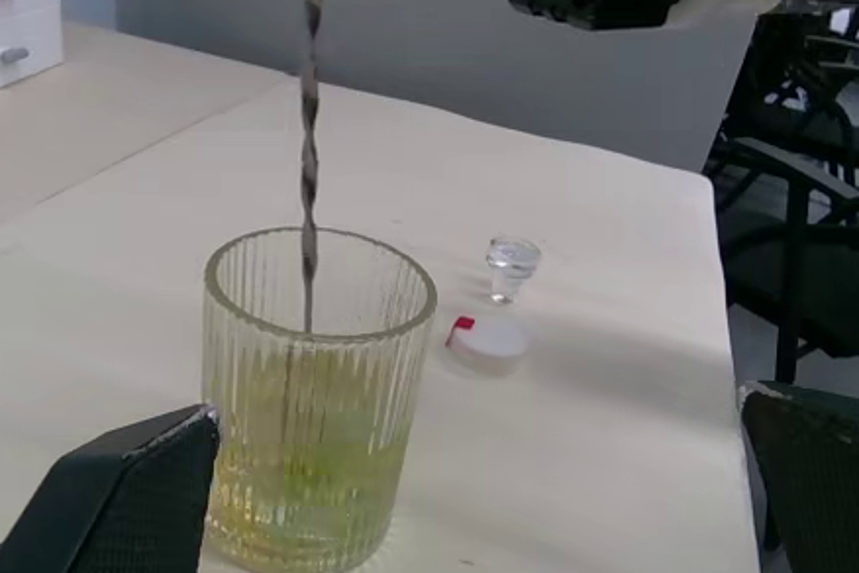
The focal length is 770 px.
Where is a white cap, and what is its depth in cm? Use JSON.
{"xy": [491, 344], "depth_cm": 38.7}
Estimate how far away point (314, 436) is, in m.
0.23
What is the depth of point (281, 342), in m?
0.22
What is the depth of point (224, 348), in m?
0.23
